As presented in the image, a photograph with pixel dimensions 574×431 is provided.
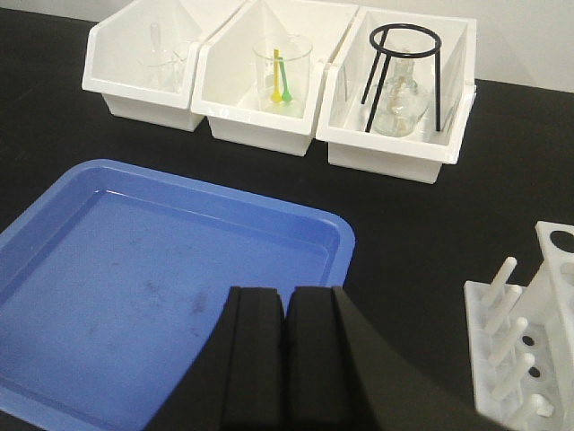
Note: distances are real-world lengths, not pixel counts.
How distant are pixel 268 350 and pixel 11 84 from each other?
763 mm

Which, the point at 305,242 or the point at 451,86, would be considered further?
the point at 451,86

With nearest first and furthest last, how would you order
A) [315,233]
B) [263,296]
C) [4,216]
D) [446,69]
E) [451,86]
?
[263,296] < [315,233] < [4,216] < [451,86] < [446,69]

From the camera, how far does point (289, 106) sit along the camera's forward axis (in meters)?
0.622

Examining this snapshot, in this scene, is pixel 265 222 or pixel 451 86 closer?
pixel 265 222

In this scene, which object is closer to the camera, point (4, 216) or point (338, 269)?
point (338, 269)

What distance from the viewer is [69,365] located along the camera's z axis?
0.368 meters

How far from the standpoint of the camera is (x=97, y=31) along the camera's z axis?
57.0cm

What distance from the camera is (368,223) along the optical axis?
482mm

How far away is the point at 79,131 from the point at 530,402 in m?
0.586

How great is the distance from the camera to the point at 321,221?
17.36 inches

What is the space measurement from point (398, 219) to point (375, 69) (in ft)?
0.633

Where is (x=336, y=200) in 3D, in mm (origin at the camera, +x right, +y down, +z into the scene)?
(56, -2, 506)

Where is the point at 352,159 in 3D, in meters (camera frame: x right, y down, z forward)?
(0.076, -0.051, 0.530)

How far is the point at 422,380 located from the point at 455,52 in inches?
23.69

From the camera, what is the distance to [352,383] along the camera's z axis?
7.9cm

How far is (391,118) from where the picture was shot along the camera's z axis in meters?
0.552

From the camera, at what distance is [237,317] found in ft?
0.326

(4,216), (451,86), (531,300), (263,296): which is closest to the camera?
(263,296)

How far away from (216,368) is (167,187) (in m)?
0.421

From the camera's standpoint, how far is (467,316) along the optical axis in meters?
0.402

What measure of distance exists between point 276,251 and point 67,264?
20.6 centimetres

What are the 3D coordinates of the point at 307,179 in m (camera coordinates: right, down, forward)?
(0.023, -0.028, 0.531)
